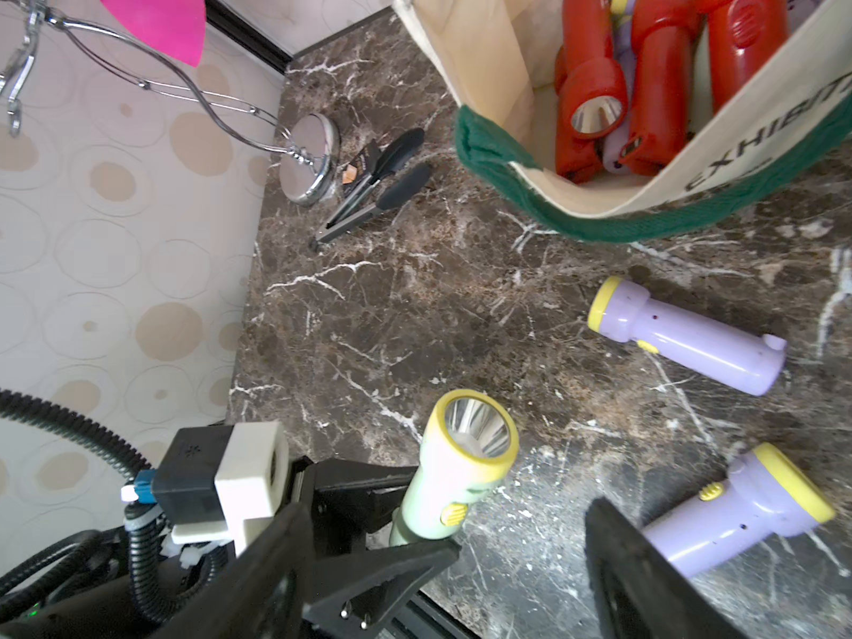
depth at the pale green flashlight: 0.162 meters
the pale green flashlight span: 0.078 meters
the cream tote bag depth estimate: 0.257 meters
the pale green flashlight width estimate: 0.037 meters
